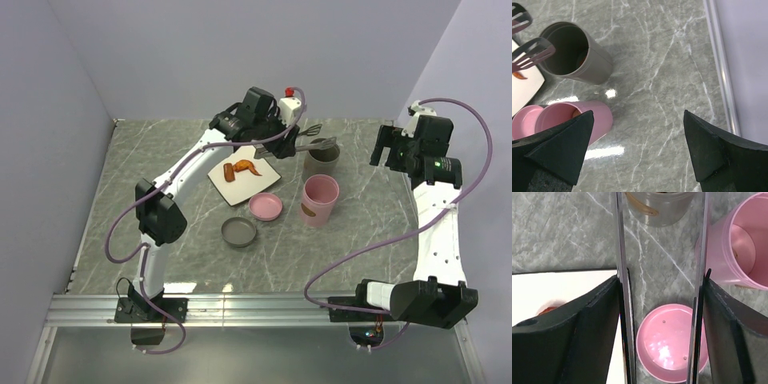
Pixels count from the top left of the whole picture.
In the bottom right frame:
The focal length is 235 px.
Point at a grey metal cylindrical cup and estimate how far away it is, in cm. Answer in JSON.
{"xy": [660, 213], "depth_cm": 30.7}
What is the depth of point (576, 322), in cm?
8.0
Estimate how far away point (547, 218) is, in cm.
37.2
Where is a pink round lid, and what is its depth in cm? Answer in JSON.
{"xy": [663, 344], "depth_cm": 36.5}
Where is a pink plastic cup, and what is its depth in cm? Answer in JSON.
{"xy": [719, 259], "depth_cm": 27.3}
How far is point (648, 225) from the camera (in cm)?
38.7
